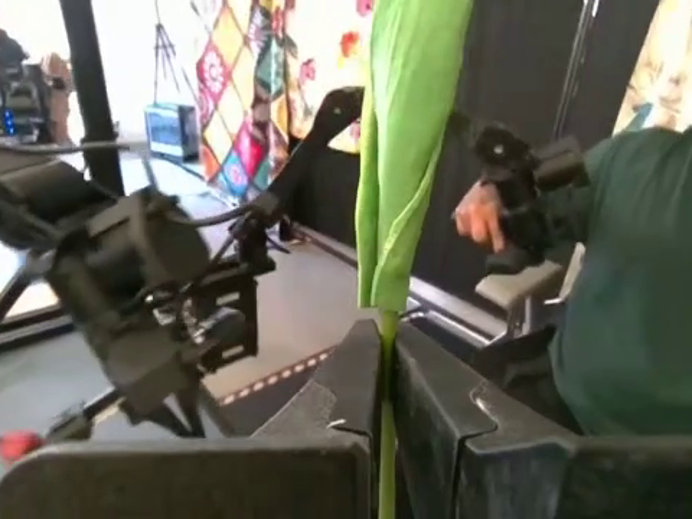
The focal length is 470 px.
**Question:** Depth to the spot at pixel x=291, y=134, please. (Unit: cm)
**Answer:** Around 290.9 centimeters.

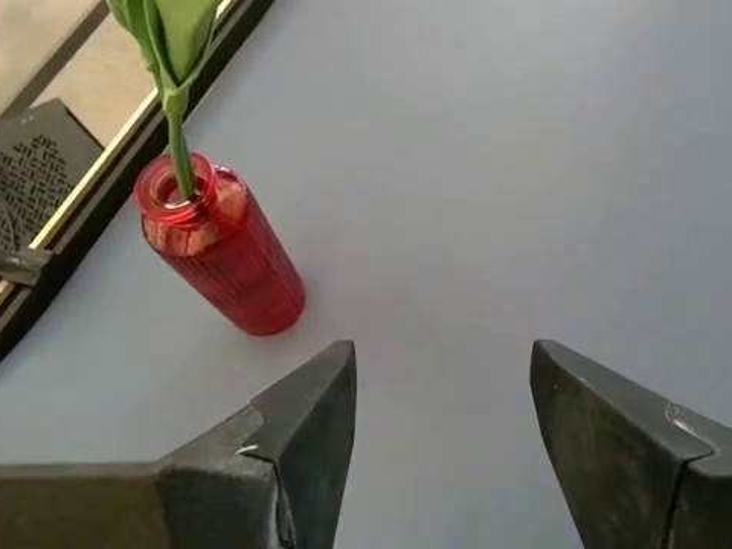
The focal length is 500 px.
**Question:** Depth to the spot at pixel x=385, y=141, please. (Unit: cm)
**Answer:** Around 37.8 centimeters.

